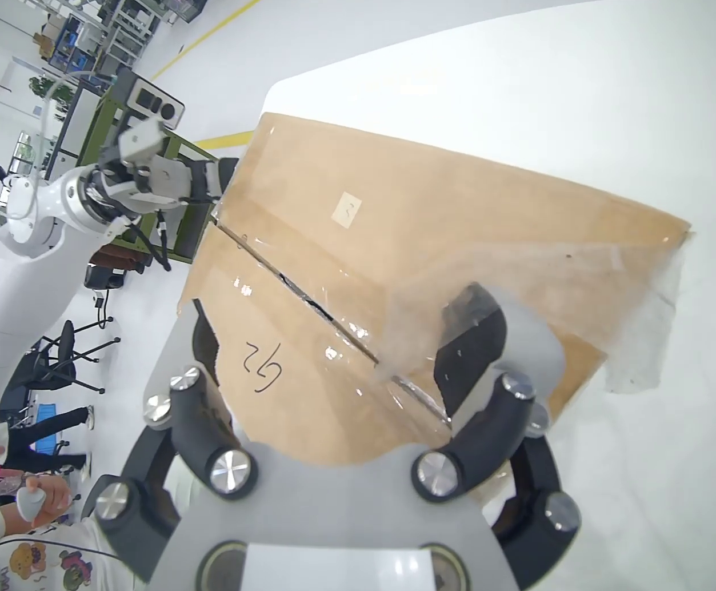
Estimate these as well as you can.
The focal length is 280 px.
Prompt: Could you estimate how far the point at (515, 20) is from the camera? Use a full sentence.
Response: The picture puts the point at (515, 20) at a depth of 11.3 inches.

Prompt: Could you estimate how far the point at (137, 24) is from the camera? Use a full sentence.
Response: The picture puts the point at (137, 24) at a depth of 144.7 inches.

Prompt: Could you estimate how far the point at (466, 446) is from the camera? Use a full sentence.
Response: The picture puts the point at (466, 446) at a depth of 2.5 inches.

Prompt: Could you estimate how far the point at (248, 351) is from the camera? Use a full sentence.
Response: The picture puts the point at (248, 351) at a depth of 8.6 inches.

